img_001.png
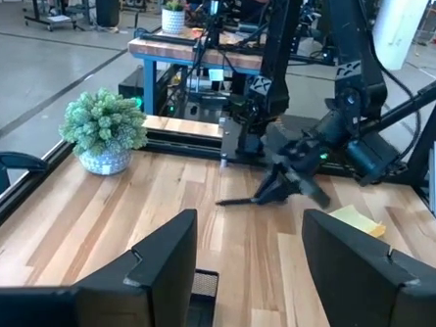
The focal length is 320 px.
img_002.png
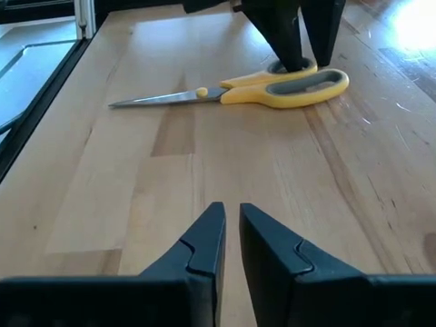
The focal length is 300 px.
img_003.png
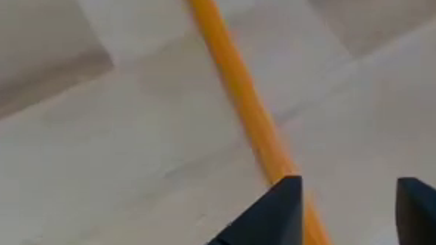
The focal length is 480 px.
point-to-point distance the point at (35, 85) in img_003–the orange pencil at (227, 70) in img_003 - 5.7 centimeters
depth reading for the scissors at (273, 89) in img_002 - 23.5 centimeters
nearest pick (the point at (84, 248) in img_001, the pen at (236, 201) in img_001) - The point at (84, 248) in img_001
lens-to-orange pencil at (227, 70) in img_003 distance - 15.6 centimeters
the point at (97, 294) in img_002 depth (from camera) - 3.3 centimeters
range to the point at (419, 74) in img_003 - 15.7 centimeters
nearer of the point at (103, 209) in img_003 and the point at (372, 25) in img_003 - The point at (103, 209) in img_003
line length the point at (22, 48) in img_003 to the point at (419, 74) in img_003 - 12.8 centimeters
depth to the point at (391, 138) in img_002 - 19.9 centimeters
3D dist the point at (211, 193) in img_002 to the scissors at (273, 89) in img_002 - 10.9 centimeters
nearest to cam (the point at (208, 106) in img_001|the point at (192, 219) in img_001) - The point at (192, 219) in img_001
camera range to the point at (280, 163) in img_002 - 18.8 centimeters
